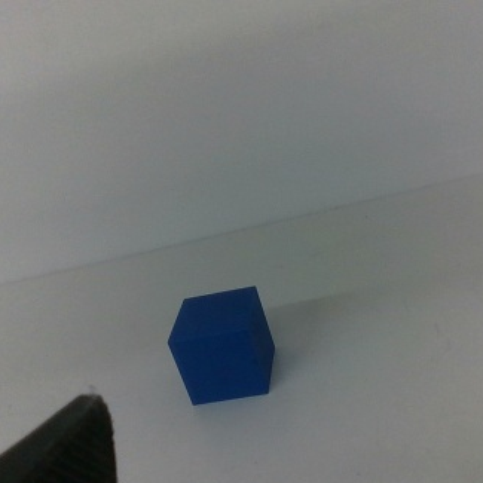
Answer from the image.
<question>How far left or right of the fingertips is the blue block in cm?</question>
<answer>4.5 cm left</answer>
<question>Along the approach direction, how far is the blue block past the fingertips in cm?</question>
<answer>about 25.8 cm</answer>
